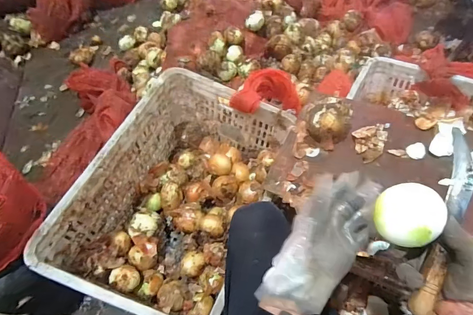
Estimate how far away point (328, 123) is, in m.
0.61
